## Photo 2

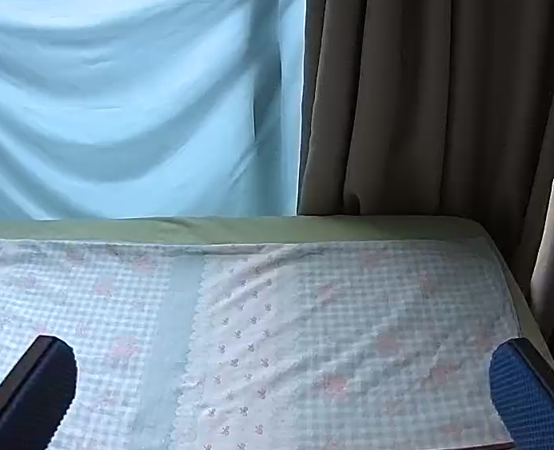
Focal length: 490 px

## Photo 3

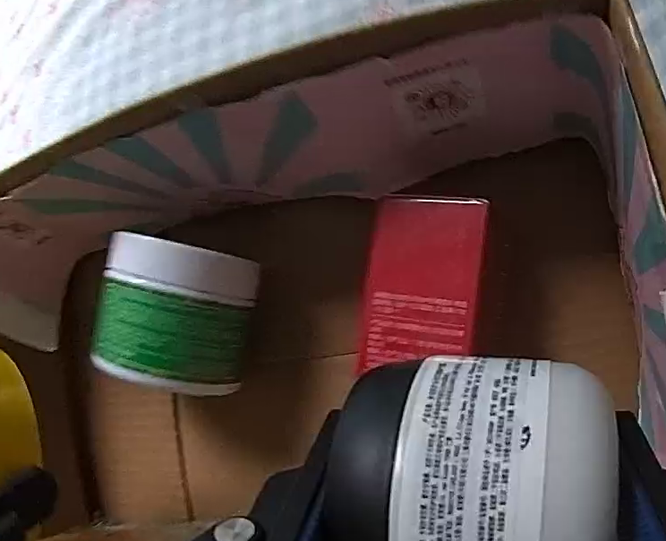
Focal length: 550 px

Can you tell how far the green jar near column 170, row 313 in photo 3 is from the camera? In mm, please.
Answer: The image puts the green jar near column 170, row 313 in photo 3 at a depth of 203 mm.
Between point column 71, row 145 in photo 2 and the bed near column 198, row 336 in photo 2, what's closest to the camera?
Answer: Looking at point column 71, row 145 in photo 2 and the bed near column 198, row 336 in photo 2, the camera sits closer to the bed near column 198, row 336 in photo 2.
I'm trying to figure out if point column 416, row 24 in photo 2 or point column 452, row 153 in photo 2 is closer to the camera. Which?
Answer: Of point column 452, row 153 in photo 2 and point column 416, row 24 in photo 2, the one nearer the lens is point column 416, row 24 in photo 2.
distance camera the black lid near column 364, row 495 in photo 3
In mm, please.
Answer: The camera sees the black lid near column 364, row 495 in photo 3 at a depth of 85 mm.
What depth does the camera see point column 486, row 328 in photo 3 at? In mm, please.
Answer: The image puts point column 486, row 328 in photo 3 at a depth of 188 mm.
